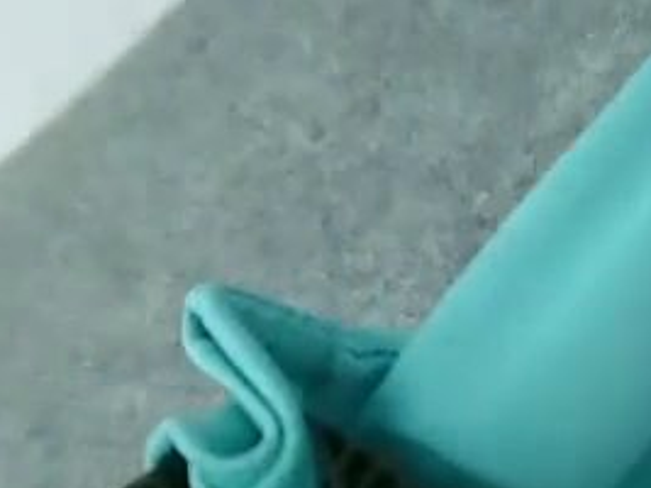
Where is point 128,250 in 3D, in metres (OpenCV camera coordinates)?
(-0.067, 0.002, 0.374)

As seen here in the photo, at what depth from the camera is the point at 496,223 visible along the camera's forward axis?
30.1 centimetres

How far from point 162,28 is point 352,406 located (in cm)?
30.9

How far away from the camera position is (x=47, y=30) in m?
0.421

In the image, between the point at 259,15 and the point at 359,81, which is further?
the point at 259,15

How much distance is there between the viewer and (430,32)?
1.129 ft

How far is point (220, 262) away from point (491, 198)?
0.303ft

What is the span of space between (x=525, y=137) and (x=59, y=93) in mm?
203

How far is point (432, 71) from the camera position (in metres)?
0.337

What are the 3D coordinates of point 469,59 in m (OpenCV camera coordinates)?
(0.043, -0.055, 0.331)

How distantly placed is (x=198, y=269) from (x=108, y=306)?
0.037 meters

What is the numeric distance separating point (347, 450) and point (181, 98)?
288 millimetres

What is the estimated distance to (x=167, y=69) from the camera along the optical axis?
404mm

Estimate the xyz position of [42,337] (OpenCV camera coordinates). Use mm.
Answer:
(-97, 32, 377)

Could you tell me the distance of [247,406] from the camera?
12.0 cm

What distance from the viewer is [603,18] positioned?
31.2 centimetres

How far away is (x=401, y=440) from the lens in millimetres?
128

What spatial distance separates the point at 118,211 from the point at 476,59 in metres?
0.137

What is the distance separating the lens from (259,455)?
4.54 inches
